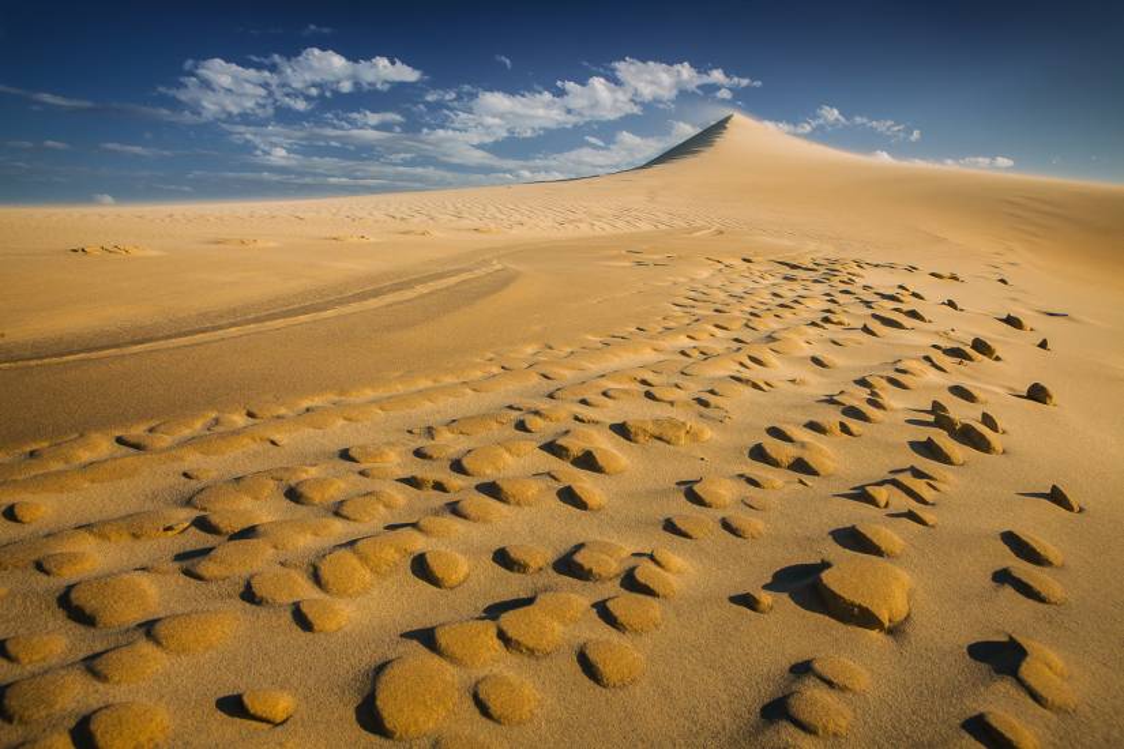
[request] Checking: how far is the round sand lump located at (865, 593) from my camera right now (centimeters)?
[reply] 103.6 cm
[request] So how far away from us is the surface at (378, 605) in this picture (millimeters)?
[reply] 978 mm
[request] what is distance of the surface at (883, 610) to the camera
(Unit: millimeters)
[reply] 1013 mm
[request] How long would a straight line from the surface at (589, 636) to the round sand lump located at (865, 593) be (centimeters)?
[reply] 42.9 cm
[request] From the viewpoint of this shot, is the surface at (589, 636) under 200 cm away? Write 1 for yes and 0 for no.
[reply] 1
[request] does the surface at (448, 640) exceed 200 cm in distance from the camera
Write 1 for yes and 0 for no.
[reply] 0
